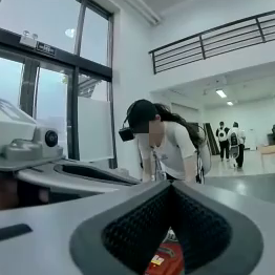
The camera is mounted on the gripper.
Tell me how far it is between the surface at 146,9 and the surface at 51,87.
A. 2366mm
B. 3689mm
B
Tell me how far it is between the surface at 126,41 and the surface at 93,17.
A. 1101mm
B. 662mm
A
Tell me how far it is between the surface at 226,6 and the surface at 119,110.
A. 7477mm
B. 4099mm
B
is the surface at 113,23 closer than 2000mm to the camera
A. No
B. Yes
A
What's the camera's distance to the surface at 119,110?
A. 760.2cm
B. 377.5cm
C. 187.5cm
B
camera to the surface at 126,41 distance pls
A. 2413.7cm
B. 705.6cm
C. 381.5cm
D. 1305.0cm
C
